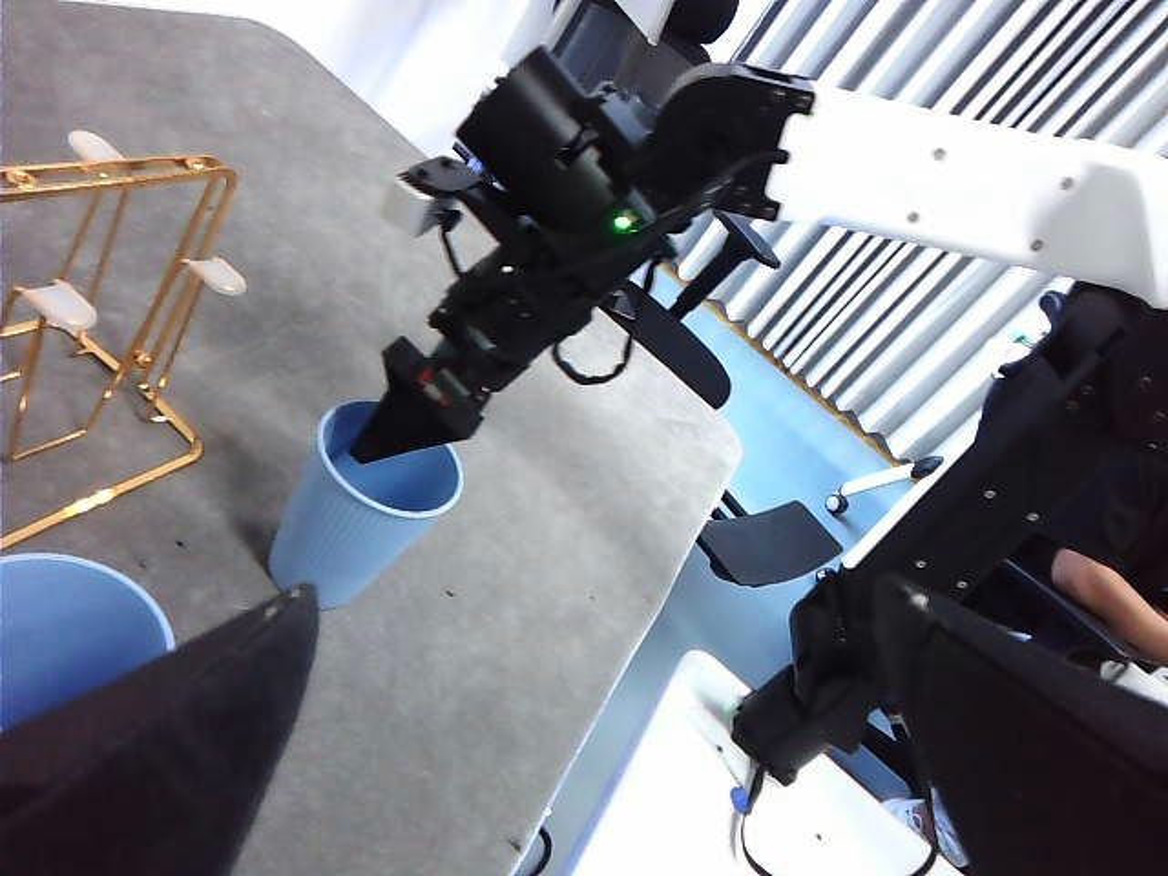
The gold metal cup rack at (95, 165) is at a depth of 38 cm.
